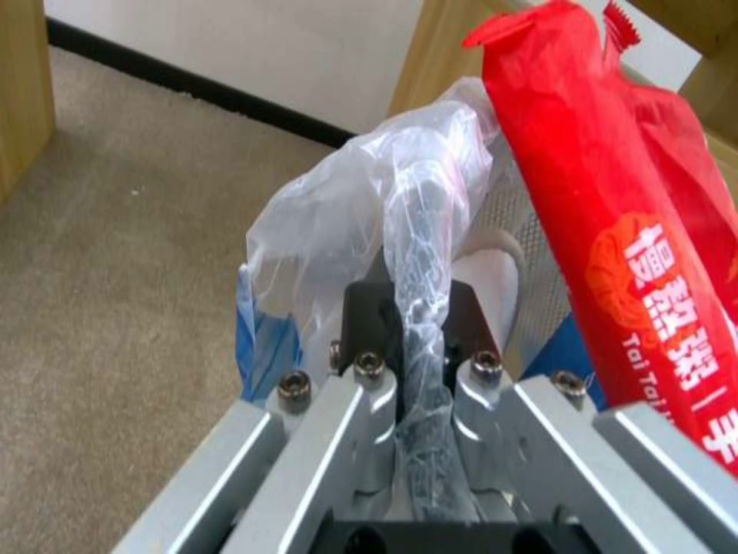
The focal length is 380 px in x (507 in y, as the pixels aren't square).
how far is the spot at (300, 305) from the spot at (537, 122) in real life
(in cm) A rough figure will do.
It comes to 10cm.
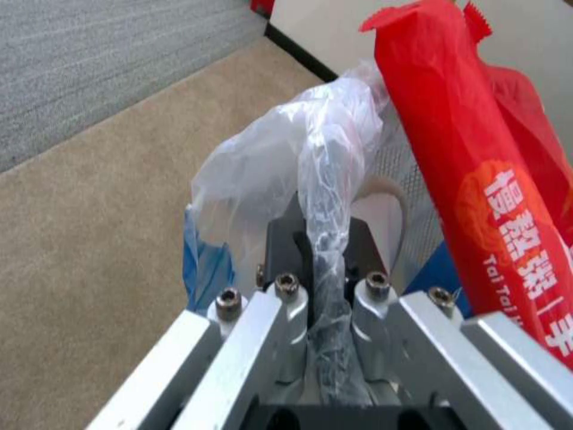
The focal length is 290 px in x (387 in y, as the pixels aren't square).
how far is the spot at (128, 273) from the spot at (545, 408) in real life
(in cm) A rough figure will do.
It comes to 56cm.
